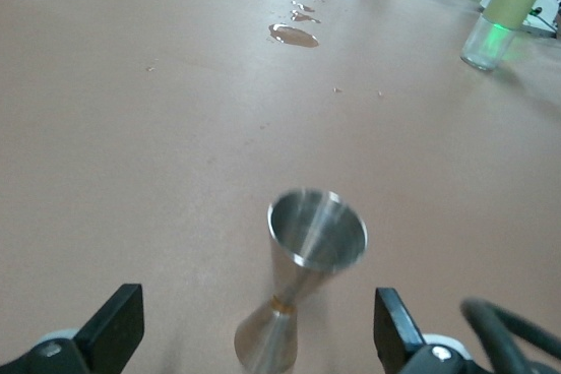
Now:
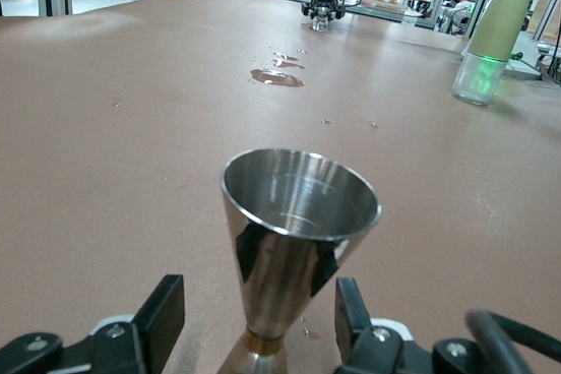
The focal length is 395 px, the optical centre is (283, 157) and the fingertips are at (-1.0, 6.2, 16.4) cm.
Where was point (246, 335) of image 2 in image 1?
[272, 300]
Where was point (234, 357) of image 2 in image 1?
[262, 309]
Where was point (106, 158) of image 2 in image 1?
[146, 131]
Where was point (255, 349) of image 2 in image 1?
[278, 309]
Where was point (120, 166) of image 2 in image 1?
[156, 142]
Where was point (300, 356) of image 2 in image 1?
[307, 319]
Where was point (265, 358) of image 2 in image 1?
[284, 316]
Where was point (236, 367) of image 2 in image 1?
[263, 316]
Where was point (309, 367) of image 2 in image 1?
[313, 325]
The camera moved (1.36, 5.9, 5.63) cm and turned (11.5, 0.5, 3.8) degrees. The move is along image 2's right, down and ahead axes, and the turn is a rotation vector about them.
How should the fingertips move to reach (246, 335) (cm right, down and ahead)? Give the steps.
Same point in image 1: (272, 300)
Lens distortion: small
With the camera's turn undone = (272, 300) rotated by (-11.5, -0.5, -3.8) degrees = (281, 399)
Parallax in y = 399 - 335 = 64 px
Pixels from centre = 399 - 157 = 242 px
Depth = (focal length × move down - pixels from centre × move ahead) / parallax = (395 × 5.9 - 242 × 5.63) / 64 = (2330.5 - 1362.46) / 64 = 968.04 / 64 = 15.1 cm
Right of the camera = (x - centre x) × depth / focal length = (246 - 283) × 15.1 / 395 = -1.4 cm
Down from the camera = (y - centre y) × depth / focal length = (335 - 157) × 15.1 / 395 = 6.8 cm
Offset = (right, down, depth) - fingertips = (-1.4, 6.8, 15.1) - (-1.0, 6.2, 16.4) = (-0.4, 0.6, -1.3) cm
Between the fingers? yes
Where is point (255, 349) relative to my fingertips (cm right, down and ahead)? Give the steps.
Same point in image 1: (278, 309)
Lens distortion: small
With the camera's turn undone = (278, 309) rotated by (-11.5, -0.5, -3.8) degrees = (288, 409)
Parallax in y = 409 - 349 = 60 px
Pixels from centre = 409 - 157 = 252 px
Depth = (focal length × move down - pixels from centre × move ahead) / parallax = (395 × 5.9 - 252 × 5.63) / 60 = (2330.5 - 1418.76) / 60 = 911.74 / 60 = 15.2 cm
Right of the camera = (x - centre x) × depth / focal length = (255 - 283) × 15.2 / 395 = -1.1 cm
Down from the camera = (y - centre y) × depth / focal length = (349 - 157) × 15.2 / 395 = 7.4 cm
Offset = (right, down, depth) - fingertips = (-1.1, 7.4, 15.2) - (-1.0, 6.2, 16.4) = (-0.1, 1.2, -1.2) cm
Between the fingers? maybe
